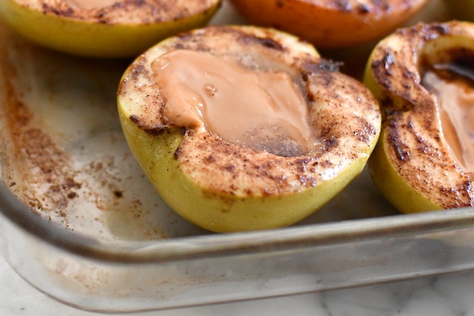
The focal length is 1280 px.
Give me the width of the baked apple half near x=245, y=126, please. Report lengths in meters.

0.07

Q: distance between the baked apple half near x=245, y=126 and the caramel filling near x=234, y=101? Report lengths in meters.

0.01

The caramel filling near x=234, y=101 — depth? Report lengths in meters.

0.36

Actual length of the caramel filling near x=234, y=101, please. Report lengths in meters.

0.05

